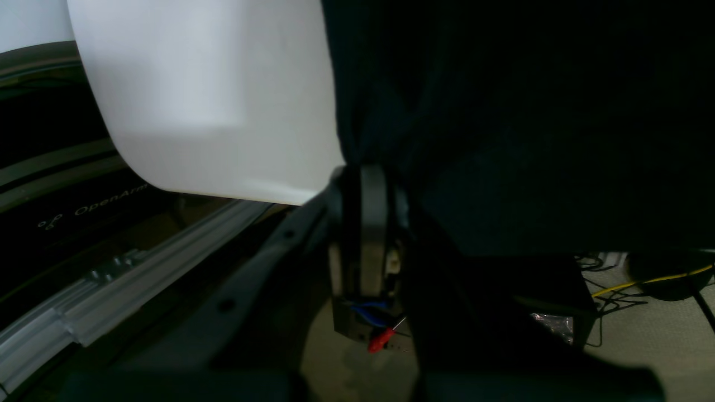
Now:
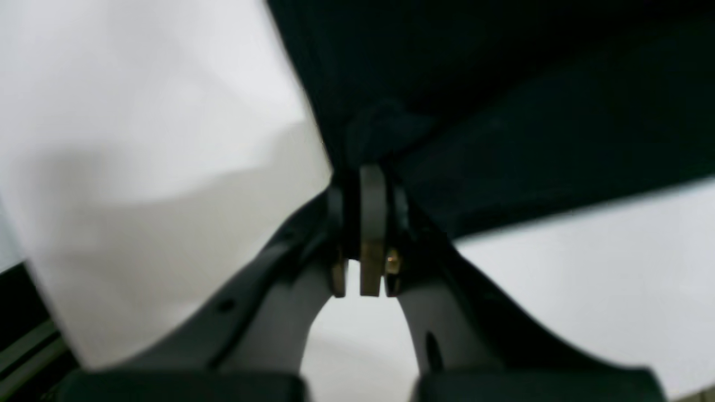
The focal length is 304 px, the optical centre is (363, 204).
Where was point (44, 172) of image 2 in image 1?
out of view
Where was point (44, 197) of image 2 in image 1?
out of view
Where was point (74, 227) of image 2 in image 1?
out of view
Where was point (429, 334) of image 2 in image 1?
on the gripper
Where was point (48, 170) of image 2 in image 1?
out of view
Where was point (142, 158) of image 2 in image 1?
out of view
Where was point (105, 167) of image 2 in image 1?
out of view
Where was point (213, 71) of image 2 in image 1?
out of view
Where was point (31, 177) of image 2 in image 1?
out of view
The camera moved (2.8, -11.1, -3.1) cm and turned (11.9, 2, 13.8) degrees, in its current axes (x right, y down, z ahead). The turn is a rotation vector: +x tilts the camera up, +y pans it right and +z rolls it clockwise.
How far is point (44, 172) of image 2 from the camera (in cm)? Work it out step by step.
Match in image 1: out of view, so can't triangulate
Depth ~ 20.6 cm
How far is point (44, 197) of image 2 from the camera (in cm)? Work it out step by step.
Match in image 1: out of view, so can't triangulate
Depth ~ 21.4 cm
